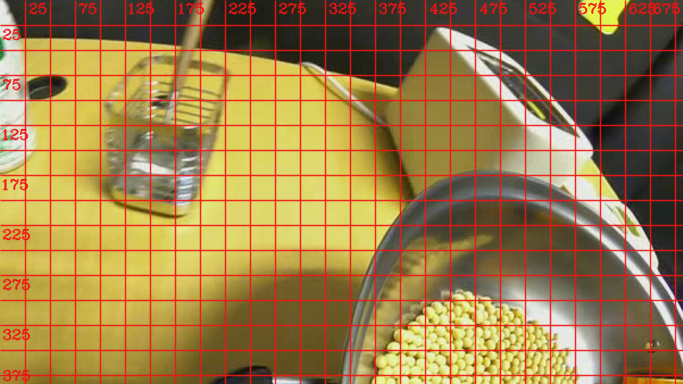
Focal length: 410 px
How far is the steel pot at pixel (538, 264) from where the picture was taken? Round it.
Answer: Roughly 23 cm from the viewpoint.
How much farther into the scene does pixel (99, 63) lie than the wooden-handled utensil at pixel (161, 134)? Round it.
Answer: Depth difference is 19 cm.
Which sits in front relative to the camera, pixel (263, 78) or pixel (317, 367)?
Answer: The nearer one is pixel (317, 367).
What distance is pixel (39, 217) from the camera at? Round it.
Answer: Around 25 cm.
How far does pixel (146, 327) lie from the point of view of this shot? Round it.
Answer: Depth: 22 cm.
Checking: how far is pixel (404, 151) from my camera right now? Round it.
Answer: The depth is 46 cm.
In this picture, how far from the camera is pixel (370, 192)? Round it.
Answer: Depth: 41 cm.
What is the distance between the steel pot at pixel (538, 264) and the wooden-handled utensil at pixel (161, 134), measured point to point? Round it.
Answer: About 26 cm.
